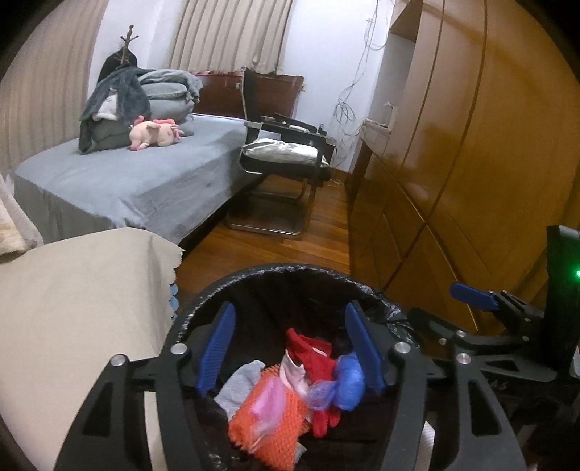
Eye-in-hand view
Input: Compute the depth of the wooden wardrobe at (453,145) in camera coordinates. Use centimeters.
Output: Roughly 41.6 cm.
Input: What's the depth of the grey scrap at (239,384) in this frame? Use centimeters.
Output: I'd say 29.0 cm.
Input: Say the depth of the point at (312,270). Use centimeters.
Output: 34.9 cm from the camera.
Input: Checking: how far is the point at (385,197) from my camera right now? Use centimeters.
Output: That's 91.6 cm.
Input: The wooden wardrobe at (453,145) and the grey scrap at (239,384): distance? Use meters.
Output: Roughly 0.705 m.
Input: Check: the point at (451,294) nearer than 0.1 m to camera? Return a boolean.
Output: false
